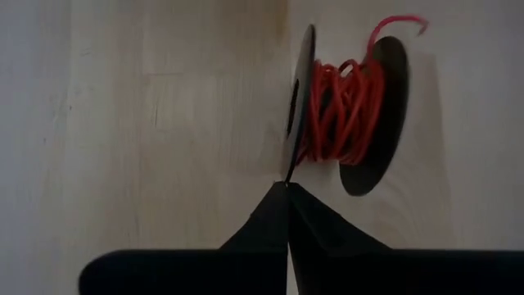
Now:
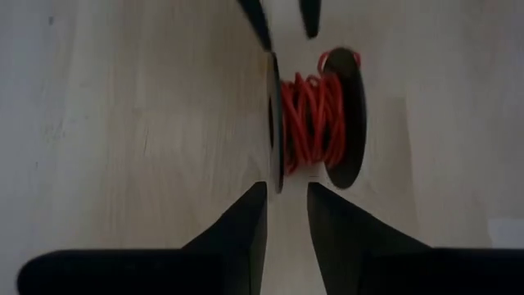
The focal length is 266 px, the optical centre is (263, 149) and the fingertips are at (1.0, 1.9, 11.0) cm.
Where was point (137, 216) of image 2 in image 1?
[153, 192]
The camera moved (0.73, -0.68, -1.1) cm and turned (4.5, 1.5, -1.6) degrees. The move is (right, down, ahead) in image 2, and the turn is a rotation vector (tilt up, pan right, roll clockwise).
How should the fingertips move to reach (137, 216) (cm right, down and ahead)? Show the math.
Match in image 1: (153, 192)
Lens distortion: small
Corrected for the turn = (153, 192) rotated by (-4.5, -1.5, 1.6) degrees = (141, 211)
Parallax in y = 211 − 216 = -5 px, too small to triangulate
Estimated depth ≈ 15.1 cm
Right of the camera = (x − centre x) × depth / focal length = (137 − 263) × 15.1 / 266 = -7.2 cm
Down from the camera = (y − centre y) × depth / focal length = (216 − 149) × 15.1 / 266 = 3.8 cm
From the fingertips = (right, down, depth) − fingertips = (-7.2, 3.8, 15.1) − (1.0, 1.9, 11.0) = (-8.2, 1.9, 4.1) cm
Between the fingers? no
